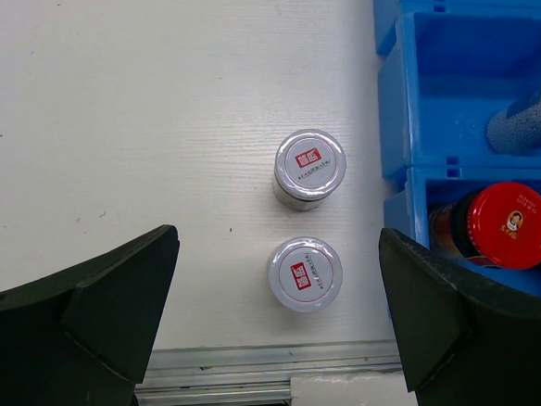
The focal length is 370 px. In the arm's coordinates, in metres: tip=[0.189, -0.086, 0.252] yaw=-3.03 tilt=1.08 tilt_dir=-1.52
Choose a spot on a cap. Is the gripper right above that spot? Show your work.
Cap: pixel (511, 230)
Going straight down, the gripper lands at: (260, 253)
Error right in the image ≈ 0.181 m
Error up in the image ≈ 0.013 m
Image right, in the arm's axes = (cos(yaw), sin(yaw)) = (cos(-3.03), sin(-3.03)) = (-0.994, -0.111)
Image up, in the arm's axes = (-sin(yaw), cos(yaw)) = (0.111, -0.994)
Move = error right * image right + error up * image up = 0.181 * (-0.994, -0.111) + 0.013 * (0.111, -0.994) = (-0.178, -0.033) m
New position = tip + move = (0.189, -0.086) + (-0.178, -0.033) = (0.011, -0.119) m
Distance to move = sqrt((-0.178)^2 + (-0.033)^2) = 0.181 m
Lined up (within 0.02 m)? 0.181 >= 0.02, so no
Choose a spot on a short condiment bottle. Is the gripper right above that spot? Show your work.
Short condiment bottle: pixel (309, 167)
Going straight down, the gripper lands at: (260, 253)
Error right in the image ≈ 0.037 m
Error up in the image ≈ 0.069 m
Image right, in the arm's axes = (cos(yaw), sin(yaw)) = (cos(-3.03), sin(-3.03)) = (-0.994, -0.111)
Image up, in the arm's axes = (-sin(yaw), cos(yaw)) = (0.111, -0.994)
Move = error right * image right + error up * image up = 0.037 * (-0.994, -0.111) + 0.069 * (0.111, -0.994) = (-0.029, -0.073) m
New position = tip + move = (0.189, -0.086) + (-0.029, -0.073) = (0.160, -0.159) m
Distance to move = sqrt((-0.029)^2 + (-0.073)^2) = 0.079 m
Lined up (within 0.02 m)? 0.079 >= 0.02, so no
